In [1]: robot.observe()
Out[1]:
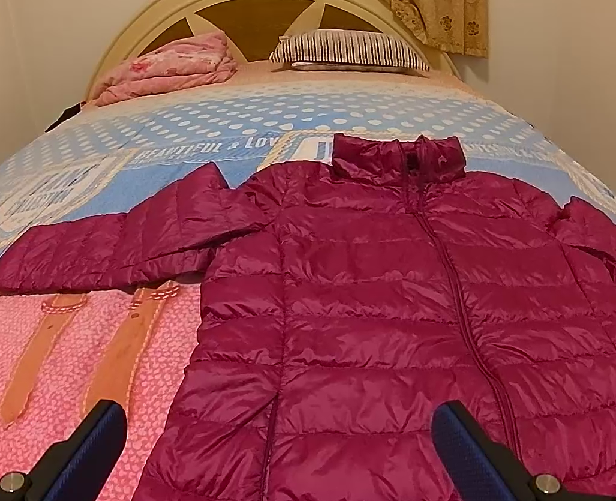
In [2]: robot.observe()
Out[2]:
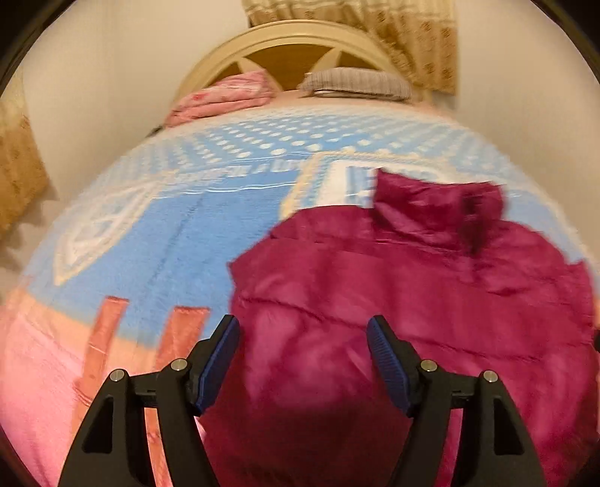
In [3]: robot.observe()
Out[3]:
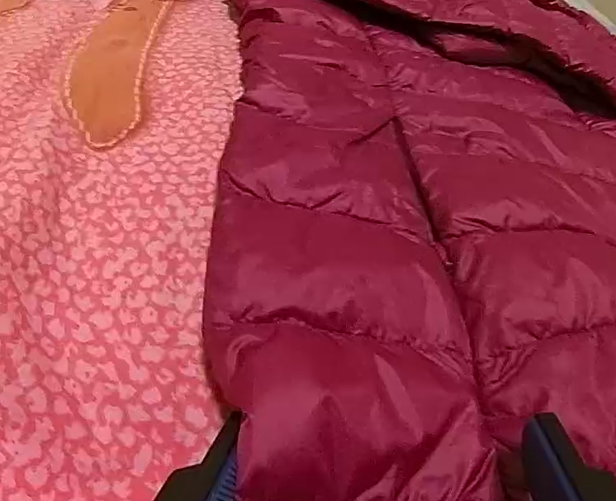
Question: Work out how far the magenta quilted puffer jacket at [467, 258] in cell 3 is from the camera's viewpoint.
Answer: Estimated at 159mm.

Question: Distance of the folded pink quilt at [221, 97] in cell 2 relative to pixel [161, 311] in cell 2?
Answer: They're about 1140mm apart.

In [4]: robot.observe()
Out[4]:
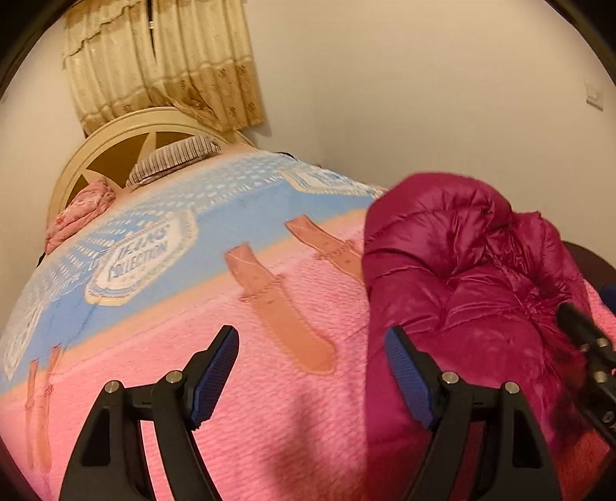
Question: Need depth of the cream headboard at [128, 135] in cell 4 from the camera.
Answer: Roughly 1145mm.

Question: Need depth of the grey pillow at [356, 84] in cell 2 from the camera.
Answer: Around 941mm.

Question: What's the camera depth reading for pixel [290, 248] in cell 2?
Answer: Around 185mm.

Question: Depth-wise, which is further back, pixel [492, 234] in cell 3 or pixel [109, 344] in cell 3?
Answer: Pixel [492, 234] in cell 3.

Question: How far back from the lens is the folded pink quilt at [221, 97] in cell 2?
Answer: Estimated at 915mm.

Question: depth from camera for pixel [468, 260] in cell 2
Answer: About 200mm.

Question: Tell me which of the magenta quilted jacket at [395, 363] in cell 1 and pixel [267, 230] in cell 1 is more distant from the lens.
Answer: Pixel [267, 230] in cell 1 is further.

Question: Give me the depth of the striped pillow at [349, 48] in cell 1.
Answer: Somewhere near 1390mm.

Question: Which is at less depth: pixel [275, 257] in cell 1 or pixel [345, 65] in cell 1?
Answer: Pixel [275, 257] in cell 1 sits closer.

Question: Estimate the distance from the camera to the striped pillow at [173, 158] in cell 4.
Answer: 1195mm or so.

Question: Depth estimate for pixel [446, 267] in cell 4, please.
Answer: 188mm from the camera.

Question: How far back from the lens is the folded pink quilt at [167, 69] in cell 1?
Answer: Roughly 1287mm.

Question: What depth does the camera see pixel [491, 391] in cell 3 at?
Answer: It's about 131mm away.

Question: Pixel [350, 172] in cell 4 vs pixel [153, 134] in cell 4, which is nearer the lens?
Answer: It's pixel [153, 134] in cell 4.

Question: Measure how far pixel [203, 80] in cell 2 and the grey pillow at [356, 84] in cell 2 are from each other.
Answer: The distance is about 1032mm.

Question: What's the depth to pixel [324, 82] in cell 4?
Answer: Estimated at 1469mm.

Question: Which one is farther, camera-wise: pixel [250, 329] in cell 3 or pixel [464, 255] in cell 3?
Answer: Pixel [464, 255] in cell 3 is the more distant one.

